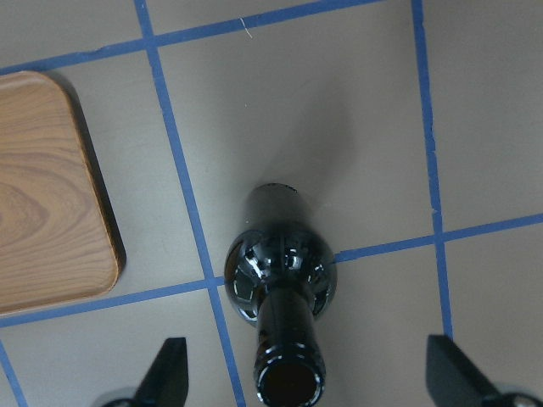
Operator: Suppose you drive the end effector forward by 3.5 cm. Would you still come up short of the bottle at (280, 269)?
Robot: Yes
